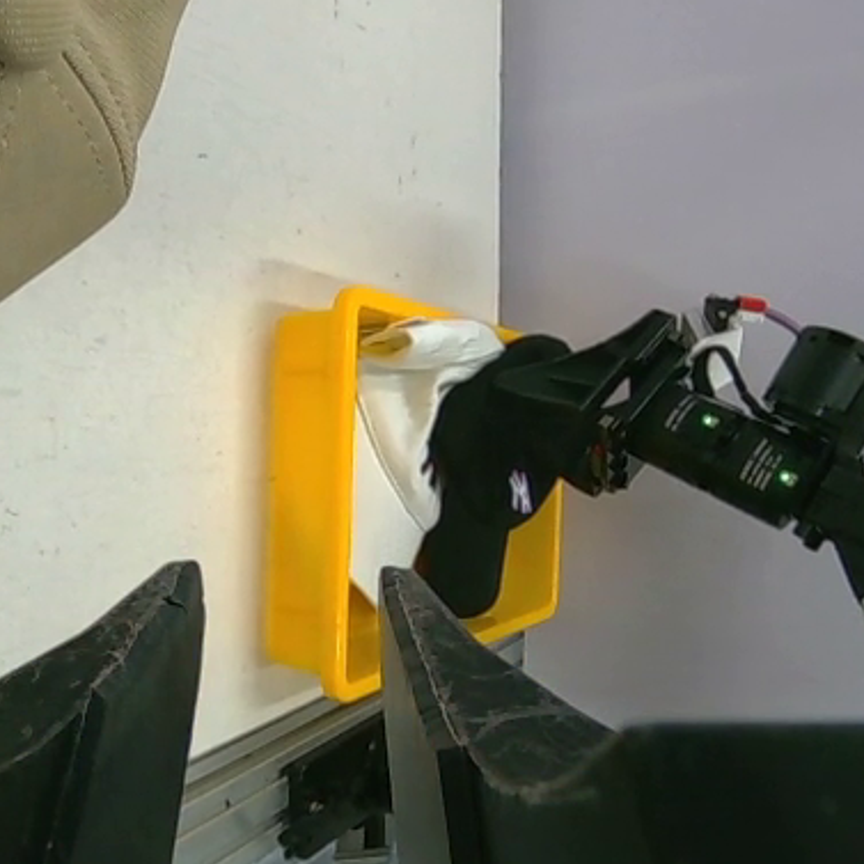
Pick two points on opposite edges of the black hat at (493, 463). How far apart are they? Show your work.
Actual size ≈ 21.0 cm
Edge pixels: (479, 612), (505, 349)
Size in pixels = sqrt((505 - 479)^2 + (612 - 349)^2) = 264 px
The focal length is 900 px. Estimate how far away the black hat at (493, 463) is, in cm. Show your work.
Distance = focal length * actual size / size in pixels = 900 * 21.0 / 264 = 71.6 cm
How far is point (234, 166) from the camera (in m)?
0.52
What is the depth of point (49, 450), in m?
0.42
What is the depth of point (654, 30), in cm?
79.6
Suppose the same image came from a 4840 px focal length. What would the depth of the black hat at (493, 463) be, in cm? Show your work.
Distance = focal length * actual size / size in pixels = 4840 * 21.0 / 264 = 385.0 cm
